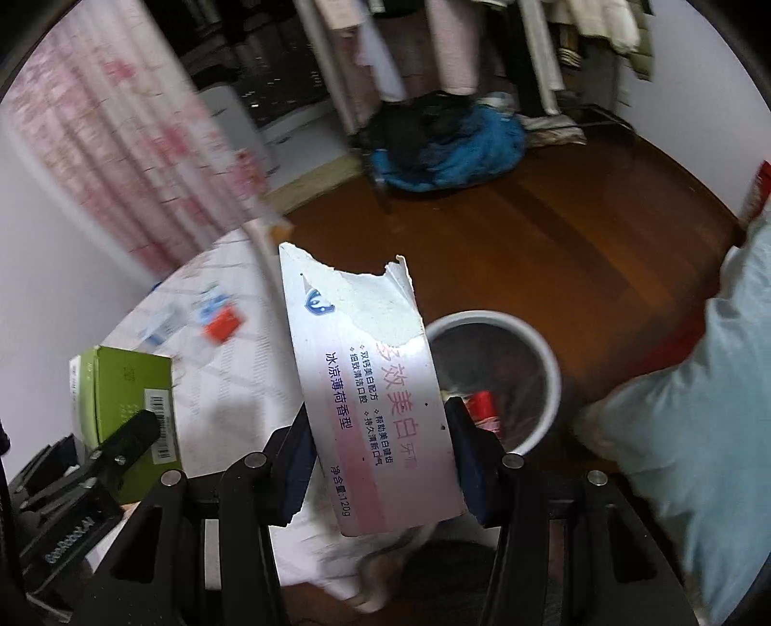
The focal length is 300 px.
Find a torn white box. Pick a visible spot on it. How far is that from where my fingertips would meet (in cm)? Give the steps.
Where the fingertips would meet: at (385, 409), depth ≈ 12.9 cm
Torn white box: at (371, 400), depth ≈ 10.0 cm
Ahead = object depth − fingertip depth = 10.0 − 12.9 = -2.9 cm
Right of the fingertips ≈ -0.5 cm
Down from the fingertips ≈ -1.2 cm
Distance = √(ahead² + right² + down²) = √((-2.9)² + (-0.5)² + (-1.2)²) = 3.2 cm
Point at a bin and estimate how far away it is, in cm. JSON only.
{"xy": [545, 357], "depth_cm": 39.2}
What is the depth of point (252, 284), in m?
0.398
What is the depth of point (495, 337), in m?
0.483
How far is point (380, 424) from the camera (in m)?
0.098
